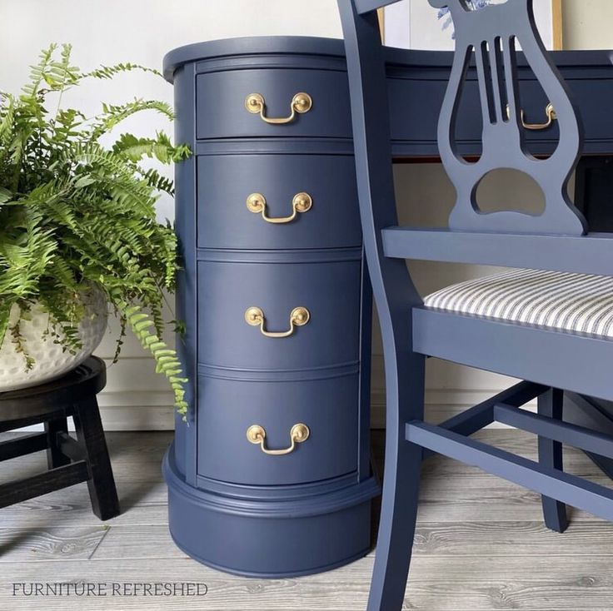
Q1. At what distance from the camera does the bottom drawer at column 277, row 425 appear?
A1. 1.54 metres

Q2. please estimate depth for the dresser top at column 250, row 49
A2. 1.45 metres

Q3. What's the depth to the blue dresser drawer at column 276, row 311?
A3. 1.51 metres

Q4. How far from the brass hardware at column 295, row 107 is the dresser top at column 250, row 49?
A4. 0.11 metres

